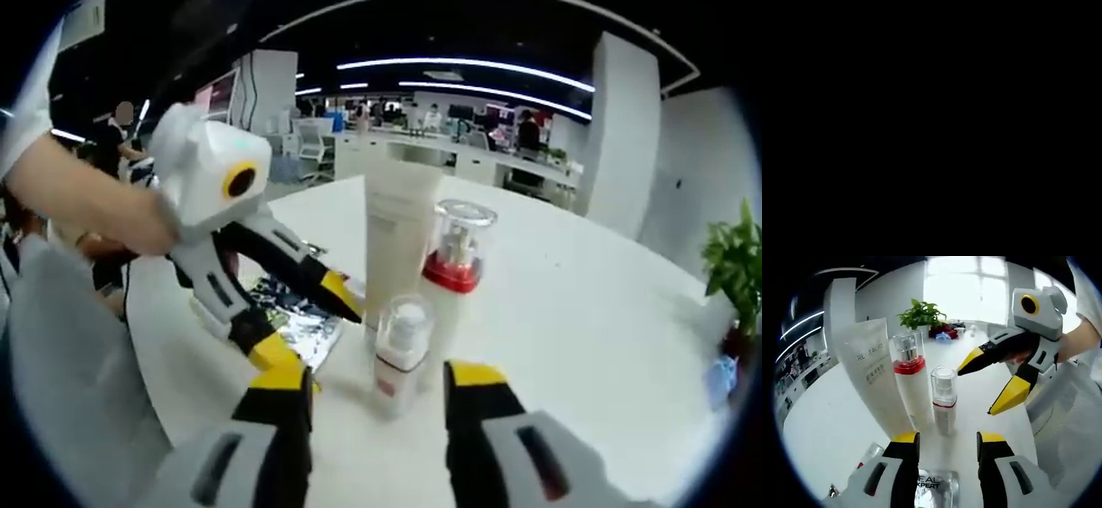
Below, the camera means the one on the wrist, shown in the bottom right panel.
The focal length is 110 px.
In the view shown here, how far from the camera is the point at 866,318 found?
2.012 metres

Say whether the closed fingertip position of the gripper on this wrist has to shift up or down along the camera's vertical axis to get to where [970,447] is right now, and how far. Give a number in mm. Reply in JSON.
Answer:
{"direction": "down", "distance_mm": 54}

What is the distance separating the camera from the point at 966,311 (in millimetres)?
1747

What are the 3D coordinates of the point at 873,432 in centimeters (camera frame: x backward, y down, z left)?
(-17.9, 9.6, 14.5)

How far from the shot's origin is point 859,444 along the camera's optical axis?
0.148 metres

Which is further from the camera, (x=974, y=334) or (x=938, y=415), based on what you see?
(x=974, y=334)

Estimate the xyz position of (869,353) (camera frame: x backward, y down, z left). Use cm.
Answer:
(-7.3, -2.6, 6.2)

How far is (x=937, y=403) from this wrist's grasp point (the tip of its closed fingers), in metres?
0.031

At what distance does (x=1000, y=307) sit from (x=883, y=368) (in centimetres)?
231.6

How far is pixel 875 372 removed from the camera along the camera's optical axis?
82 millimetres

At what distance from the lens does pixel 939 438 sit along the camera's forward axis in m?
0.181

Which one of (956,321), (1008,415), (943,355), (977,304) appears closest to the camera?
(1008,415)

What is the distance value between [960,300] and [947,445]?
2264 mm

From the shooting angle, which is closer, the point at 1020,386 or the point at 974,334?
the point at 1020,386

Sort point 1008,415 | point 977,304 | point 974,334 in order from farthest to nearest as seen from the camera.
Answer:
point 977,304, point 974,334, point 1008,415

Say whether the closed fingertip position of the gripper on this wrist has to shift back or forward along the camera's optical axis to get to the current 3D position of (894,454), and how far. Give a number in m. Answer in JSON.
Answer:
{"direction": "back", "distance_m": 0.058}

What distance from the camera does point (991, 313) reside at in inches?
64.48

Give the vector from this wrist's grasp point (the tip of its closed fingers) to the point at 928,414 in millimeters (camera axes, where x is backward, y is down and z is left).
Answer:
(-58, -2, 24)

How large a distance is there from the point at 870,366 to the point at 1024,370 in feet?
0.492

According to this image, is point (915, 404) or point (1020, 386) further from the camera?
point (915, 404)

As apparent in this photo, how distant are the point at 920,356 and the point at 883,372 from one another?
0.055 metres

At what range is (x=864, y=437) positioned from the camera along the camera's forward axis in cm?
16.5

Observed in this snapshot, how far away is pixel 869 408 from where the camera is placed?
0.086 meters

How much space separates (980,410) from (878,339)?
229 mm

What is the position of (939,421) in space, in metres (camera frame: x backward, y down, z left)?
(-0.153, 0.051, 0.008)

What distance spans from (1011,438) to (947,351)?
1.703 ft

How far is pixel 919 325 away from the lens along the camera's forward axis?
29.84 inches
